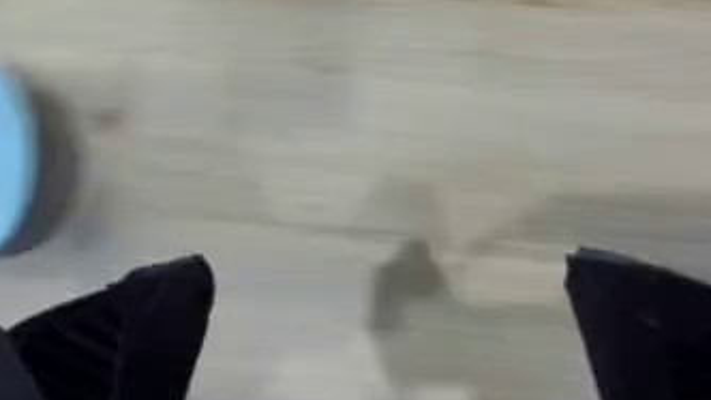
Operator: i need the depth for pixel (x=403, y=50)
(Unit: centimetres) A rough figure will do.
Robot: 43
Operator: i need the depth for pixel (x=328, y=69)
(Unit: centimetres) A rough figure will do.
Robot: 44
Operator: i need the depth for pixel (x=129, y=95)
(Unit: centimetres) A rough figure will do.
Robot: 45
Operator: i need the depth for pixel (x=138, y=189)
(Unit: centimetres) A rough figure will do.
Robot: 45
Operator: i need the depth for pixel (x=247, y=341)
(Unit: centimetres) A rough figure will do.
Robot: 44
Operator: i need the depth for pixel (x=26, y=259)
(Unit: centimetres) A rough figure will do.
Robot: 46
